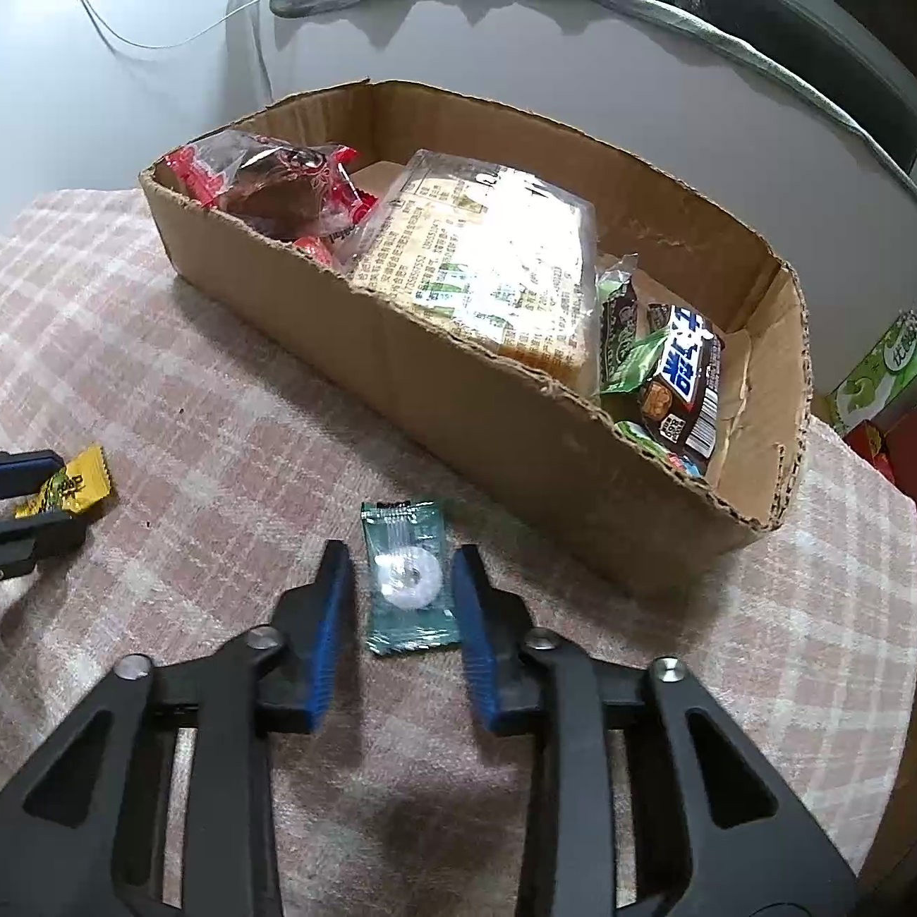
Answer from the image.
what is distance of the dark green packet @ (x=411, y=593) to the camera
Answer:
116 mm.
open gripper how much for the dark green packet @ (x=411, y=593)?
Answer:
23 mm.
